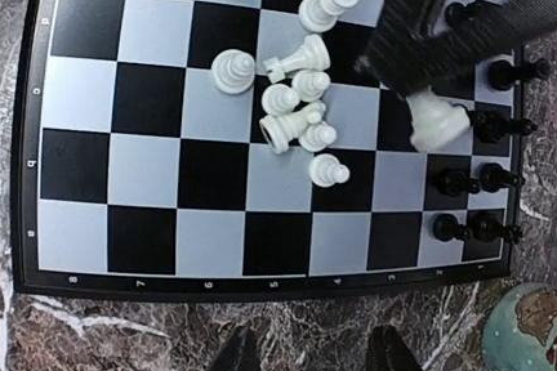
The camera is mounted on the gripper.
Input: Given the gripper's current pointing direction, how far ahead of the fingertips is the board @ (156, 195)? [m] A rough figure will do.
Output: 0.09
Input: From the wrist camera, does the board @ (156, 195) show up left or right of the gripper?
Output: left
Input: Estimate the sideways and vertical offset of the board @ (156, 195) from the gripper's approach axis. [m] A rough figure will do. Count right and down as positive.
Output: [-0.07, 0.02]
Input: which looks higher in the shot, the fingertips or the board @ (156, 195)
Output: the board @ (156, 195)
